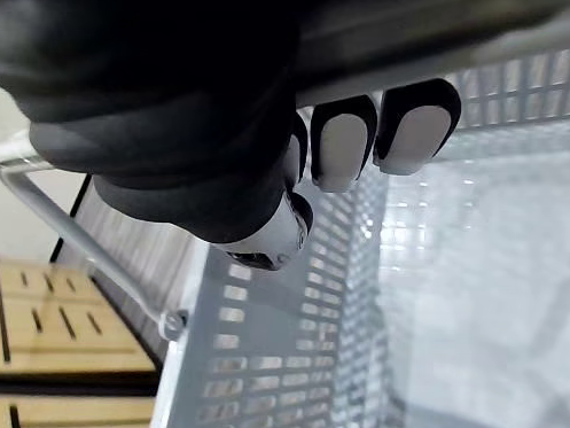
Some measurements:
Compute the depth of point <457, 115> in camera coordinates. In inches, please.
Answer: 3.7 inches
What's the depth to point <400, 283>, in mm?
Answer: 319 millimetres
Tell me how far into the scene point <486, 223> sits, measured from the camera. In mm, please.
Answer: 298 millimetres
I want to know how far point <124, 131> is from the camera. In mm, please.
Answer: 52 millimetres
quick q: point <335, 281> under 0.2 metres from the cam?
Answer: no
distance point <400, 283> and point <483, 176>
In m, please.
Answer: 0.119 metres
